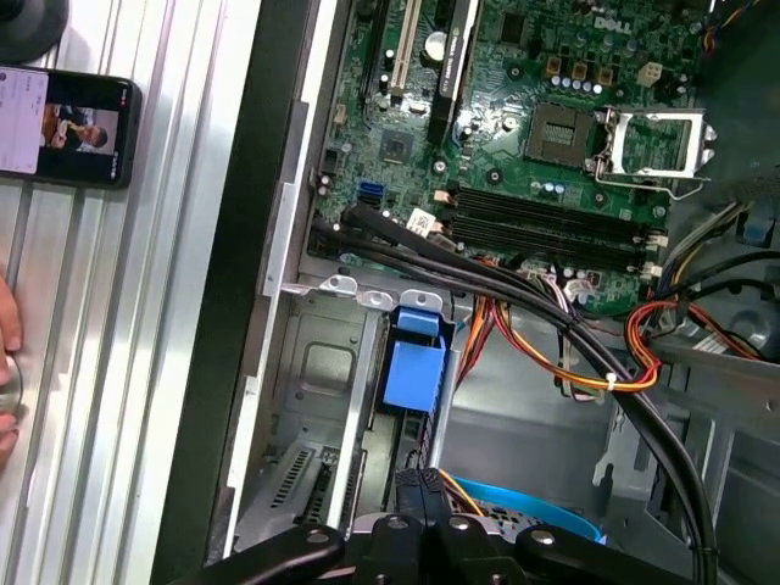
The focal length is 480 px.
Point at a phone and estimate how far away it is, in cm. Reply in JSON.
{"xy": [68, 124], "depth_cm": 34.3}
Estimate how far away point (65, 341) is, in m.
0.358
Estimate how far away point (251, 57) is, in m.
0.180
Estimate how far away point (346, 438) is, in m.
0.201
